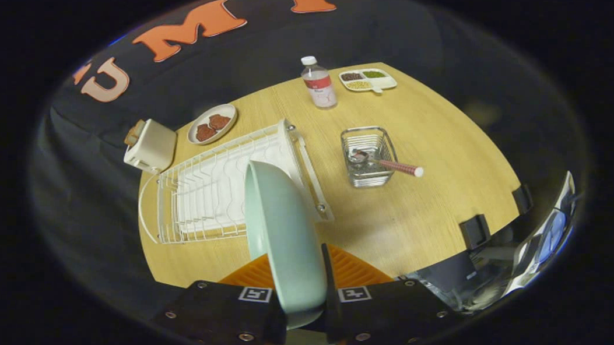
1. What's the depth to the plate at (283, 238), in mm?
The camera is 87 mm from the plate at (283, 238).
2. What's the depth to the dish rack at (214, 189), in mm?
The camera is 425 mm from the dish rack at (214, 189).
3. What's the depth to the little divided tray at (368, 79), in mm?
The camera is 447 mm from the little divided tray at (368, 79).
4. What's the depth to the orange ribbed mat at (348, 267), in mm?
The camera is 98 mm from the orange ribbed mat at (348, 267).
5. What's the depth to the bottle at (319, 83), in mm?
The camera is 378 mm from the bottle at (319, 83).
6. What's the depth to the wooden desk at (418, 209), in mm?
The camera is 295 mm from the wooden desk at (418, 209).
